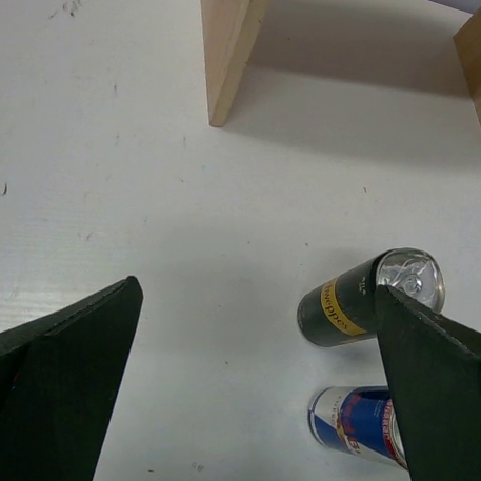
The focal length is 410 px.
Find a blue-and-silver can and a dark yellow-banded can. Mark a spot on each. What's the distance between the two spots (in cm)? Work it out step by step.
Blue-and-silver can: at (352, 419), depth: about 29.6 cm
Dark yellow-banded can: at (335, 314), depth: about 31.8 cm
Offset in the image plane: about 7.3 cm
Depth offset = 31.8 - 29.6 = 2.2 cm
Straight-line distance = sqrt(offset in the image plane^2 + depth offset^2) = sqrt(7.3^2 + 2.2^2) = 7.6 cm
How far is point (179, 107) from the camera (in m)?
0.43
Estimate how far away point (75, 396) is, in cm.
10.3
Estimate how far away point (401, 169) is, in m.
0.50
